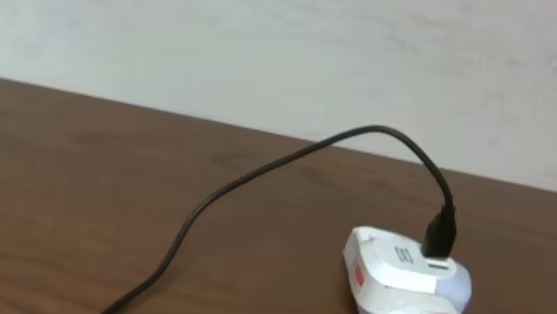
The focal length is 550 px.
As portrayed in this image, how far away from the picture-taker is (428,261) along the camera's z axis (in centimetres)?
35.6

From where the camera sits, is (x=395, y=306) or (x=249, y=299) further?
(x=249, y=299)

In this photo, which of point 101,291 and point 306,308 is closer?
point 101,291

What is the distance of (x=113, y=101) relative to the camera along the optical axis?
1.974 ft

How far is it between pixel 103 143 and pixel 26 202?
126 millimetres

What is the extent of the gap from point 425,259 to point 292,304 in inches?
3.56

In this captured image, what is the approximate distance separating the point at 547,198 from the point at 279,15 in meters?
0.355

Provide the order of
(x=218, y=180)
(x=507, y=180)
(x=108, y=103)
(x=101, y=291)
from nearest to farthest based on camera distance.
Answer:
(x=101, y=291), (x=218, y=180), (x=108, y=103), (x=507, y=180)

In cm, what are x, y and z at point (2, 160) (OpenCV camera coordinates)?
(-23.8, 0.2, 43.9)

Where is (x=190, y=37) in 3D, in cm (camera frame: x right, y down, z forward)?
(-9.5, -12.6, 57.8)

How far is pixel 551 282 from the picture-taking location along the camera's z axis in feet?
1.593

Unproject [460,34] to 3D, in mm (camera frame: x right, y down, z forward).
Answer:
(179, -122, 596)

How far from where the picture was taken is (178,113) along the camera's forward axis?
2.015ft

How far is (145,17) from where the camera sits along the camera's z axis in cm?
56.6

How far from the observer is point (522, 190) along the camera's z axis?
65.0cm

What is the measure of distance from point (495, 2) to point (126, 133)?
38.6 cm

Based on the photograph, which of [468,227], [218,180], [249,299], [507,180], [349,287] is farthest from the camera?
[507,180]

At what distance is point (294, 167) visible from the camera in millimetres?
564

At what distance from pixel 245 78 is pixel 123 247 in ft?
0.914

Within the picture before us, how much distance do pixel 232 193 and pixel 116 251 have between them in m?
0.138

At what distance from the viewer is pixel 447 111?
0.631m

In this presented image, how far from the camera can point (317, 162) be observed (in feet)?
1.934

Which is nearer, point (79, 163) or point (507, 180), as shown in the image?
point (79, 163)
